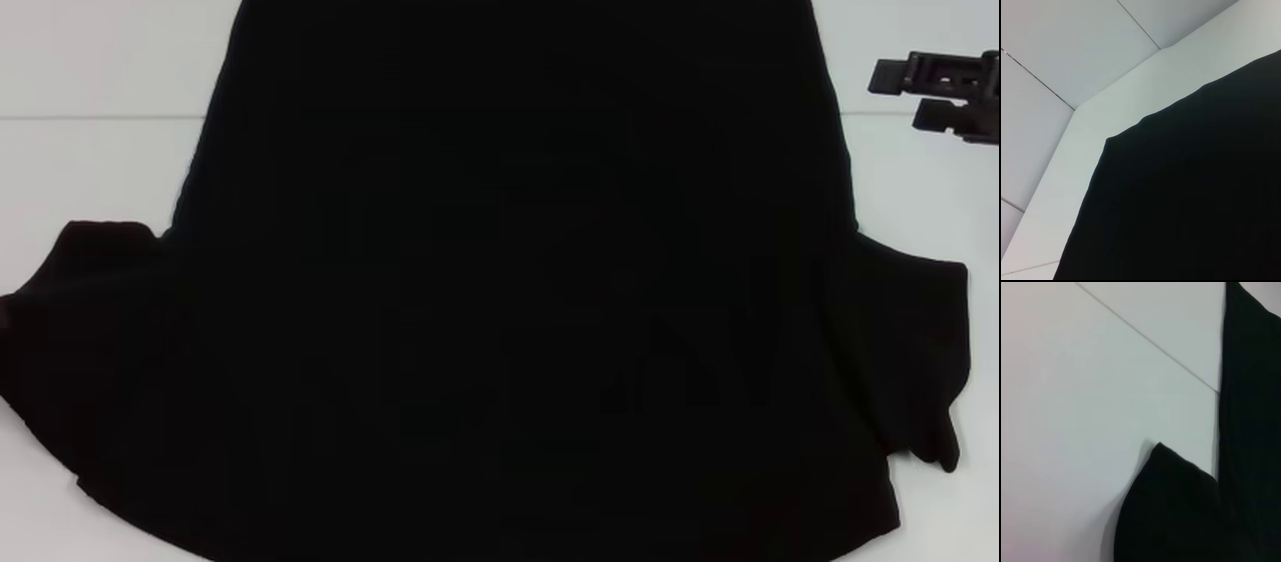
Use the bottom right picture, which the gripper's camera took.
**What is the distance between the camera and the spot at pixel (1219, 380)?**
45.5 cm.

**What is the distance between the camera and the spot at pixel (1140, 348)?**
40.0 cm.

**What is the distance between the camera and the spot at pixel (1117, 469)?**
31.9 cm.

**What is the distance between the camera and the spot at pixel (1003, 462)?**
26.0 cm.

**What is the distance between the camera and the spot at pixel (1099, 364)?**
35.3 cm.

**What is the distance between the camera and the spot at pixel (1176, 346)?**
43.0 cm.

